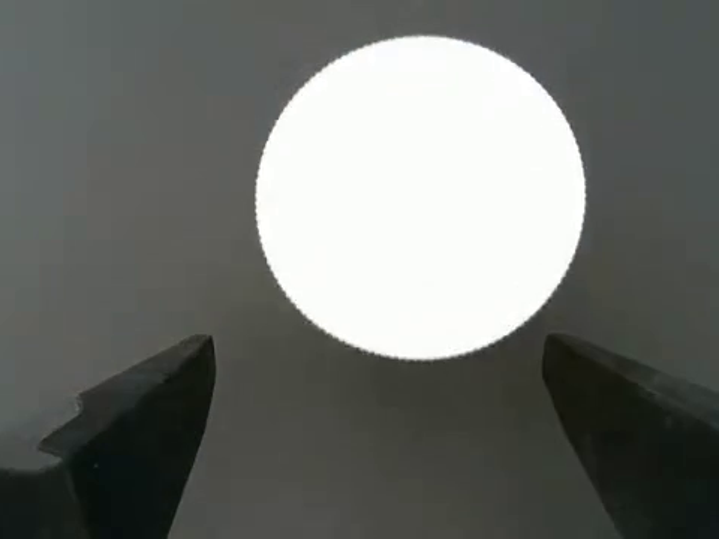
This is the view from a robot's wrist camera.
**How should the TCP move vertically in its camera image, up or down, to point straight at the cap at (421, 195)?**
up

